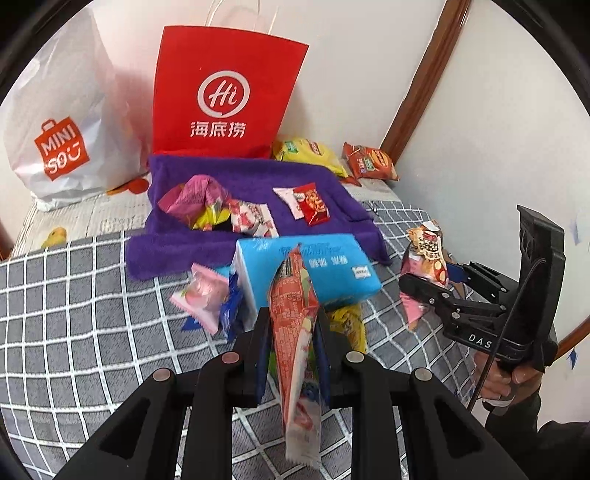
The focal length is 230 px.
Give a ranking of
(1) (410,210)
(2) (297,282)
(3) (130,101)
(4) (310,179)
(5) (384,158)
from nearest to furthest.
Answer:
(2) (297,282) < (3) (130,101) < (4) (310,179) < (1) (410,210) < (5) (384,158)

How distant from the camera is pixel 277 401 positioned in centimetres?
18.7

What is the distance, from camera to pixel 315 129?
0.537 meters

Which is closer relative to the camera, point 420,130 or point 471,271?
point 471,271

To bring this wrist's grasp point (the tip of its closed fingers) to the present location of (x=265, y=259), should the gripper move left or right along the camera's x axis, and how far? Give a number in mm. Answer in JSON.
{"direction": "left", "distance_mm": 25}

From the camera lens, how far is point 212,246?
0.786 feet

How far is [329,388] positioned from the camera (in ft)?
0.213

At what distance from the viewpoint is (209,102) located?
0.283 meters

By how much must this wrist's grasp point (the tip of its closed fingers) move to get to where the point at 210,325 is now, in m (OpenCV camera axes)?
(-0.076, 0.031, 0.068)

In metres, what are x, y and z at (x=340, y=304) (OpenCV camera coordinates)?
(0.053, 0.051, 0.236)

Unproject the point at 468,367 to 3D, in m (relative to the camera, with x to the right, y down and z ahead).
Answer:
(0.309, 0.192, 0.266)

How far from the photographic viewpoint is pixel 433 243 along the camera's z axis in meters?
0.166

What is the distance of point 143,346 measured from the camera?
17.9 centimetres

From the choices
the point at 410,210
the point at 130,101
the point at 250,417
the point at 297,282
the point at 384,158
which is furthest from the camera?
the point at 384,158

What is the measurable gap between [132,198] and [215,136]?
0.575 feet

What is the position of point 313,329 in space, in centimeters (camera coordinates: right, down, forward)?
(1.1, 3.4, 10.1)

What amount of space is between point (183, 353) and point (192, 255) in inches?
4.13

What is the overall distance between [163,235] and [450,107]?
0.790m

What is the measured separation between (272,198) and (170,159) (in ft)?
0.632

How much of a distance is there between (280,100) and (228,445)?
422mm

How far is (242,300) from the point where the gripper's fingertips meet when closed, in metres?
0.102

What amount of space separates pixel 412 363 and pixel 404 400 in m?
0.247

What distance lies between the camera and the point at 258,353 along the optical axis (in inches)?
3.17

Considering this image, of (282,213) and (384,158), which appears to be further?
(384,158)

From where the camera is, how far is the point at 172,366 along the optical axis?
17.8cm

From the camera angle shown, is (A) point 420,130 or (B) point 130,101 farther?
(A) point 420,130

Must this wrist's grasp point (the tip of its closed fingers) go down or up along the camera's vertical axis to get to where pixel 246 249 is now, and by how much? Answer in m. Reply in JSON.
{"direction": "up", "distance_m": 0.042}
